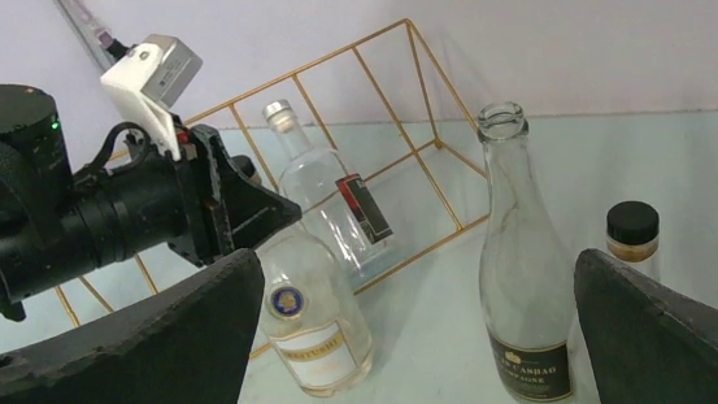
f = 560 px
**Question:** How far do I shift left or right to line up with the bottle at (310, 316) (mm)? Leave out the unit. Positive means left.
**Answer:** 91

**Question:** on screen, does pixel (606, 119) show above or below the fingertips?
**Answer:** above

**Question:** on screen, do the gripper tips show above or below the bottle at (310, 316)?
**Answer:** above

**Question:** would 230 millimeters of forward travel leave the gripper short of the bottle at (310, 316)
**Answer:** no

